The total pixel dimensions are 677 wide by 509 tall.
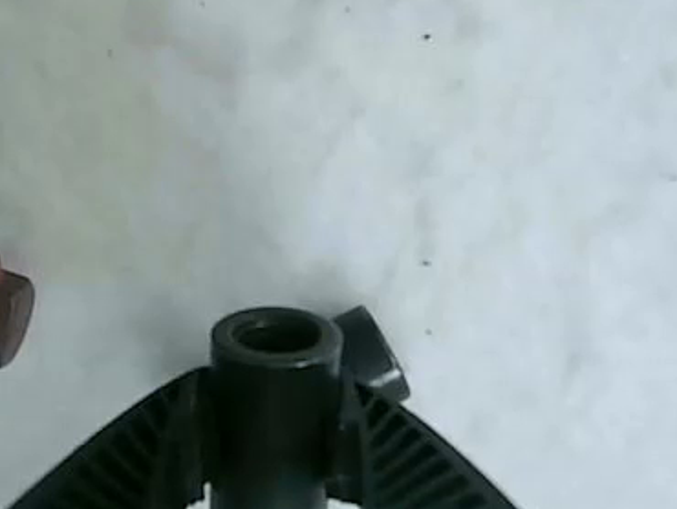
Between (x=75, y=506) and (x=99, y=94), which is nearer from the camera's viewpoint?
(x=75, y=506)

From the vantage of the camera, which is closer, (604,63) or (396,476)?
(396,476)

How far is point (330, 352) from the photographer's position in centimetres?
12.1

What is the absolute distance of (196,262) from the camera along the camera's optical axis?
0.462 ft

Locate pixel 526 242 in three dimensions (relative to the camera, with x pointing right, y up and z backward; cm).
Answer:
(3.3, 0.2, -15.0)

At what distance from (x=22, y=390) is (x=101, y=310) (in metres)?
0.02

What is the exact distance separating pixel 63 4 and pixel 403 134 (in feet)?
0.20

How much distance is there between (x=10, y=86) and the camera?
132 mm

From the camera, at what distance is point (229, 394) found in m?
0.12

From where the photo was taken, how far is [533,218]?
149 millimetres

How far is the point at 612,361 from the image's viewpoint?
0.16m

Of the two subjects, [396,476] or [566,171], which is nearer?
[396,476]

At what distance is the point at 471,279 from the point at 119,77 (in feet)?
0.23

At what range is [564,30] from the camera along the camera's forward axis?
0.14 metres

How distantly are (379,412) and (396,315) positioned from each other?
0.093 ft

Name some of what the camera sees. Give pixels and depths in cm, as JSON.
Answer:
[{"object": "upright sleeve", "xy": [271, 478], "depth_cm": 12.1}]

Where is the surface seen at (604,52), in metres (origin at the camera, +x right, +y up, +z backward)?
(0.046, 0.035, -0.147)

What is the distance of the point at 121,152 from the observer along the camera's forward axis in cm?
13.6
